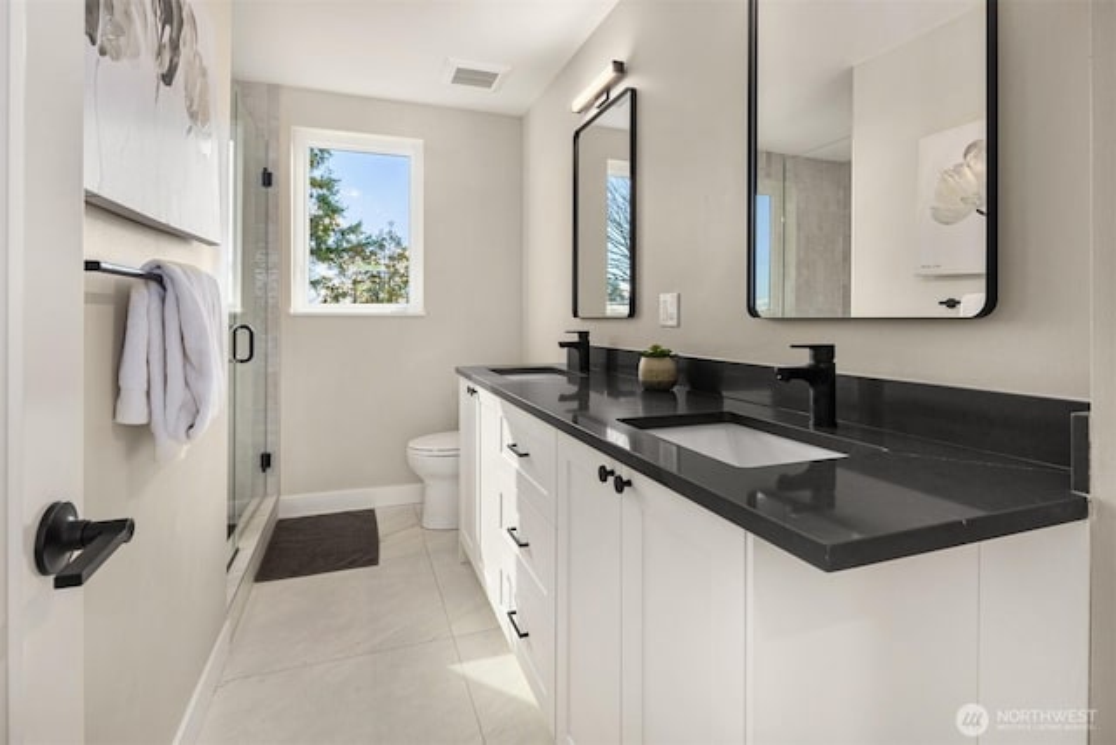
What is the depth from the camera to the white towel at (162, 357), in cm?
116.8
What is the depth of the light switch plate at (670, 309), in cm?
210.4
